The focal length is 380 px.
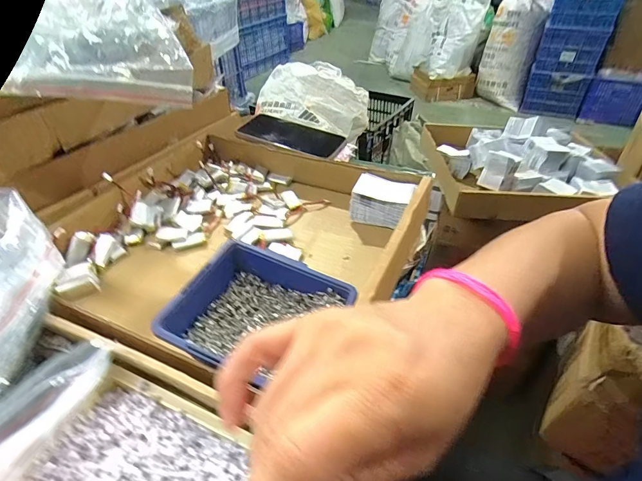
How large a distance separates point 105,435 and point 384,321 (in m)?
0.250

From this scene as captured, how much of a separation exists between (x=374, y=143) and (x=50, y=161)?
1.284 m

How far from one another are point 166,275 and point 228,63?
4.932ft

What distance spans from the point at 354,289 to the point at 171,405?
0.586ft

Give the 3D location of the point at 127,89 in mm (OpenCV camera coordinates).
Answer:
(-204, -160, 397)

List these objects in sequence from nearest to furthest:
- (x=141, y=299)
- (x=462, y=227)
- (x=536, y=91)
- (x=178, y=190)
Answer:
(x=141, y=299) < (x=178, y=190) < (x=462, y=227) < (x=536, y=91)

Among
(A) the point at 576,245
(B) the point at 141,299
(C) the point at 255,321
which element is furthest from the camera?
(B) the point at 141,299

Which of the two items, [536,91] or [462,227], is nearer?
[462,227]

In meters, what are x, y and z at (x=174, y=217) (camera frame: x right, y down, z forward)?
(-0.194, -0.030, 0.499)

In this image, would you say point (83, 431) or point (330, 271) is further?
point (330, 271)

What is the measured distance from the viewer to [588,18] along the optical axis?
217.7cm

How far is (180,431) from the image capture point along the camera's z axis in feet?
0.905

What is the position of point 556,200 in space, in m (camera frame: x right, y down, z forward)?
(0.431, -0.074, 0.689)

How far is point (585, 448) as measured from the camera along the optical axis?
0.615 meters

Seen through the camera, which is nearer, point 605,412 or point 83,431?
point 83,431

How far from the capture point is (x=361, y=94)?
51.29 inches

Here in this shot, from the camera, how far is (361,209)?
487 millimetres

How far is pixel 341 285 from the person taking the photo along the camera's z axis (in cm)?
35.1

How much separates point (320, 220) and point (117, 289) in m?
0.259

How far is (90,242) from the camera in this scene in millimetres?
450

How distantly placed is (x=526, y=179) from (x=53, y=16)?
81.6cm

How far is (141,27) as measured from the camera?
1.529ft

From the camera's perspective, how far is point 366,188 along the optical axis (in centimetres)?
51.4
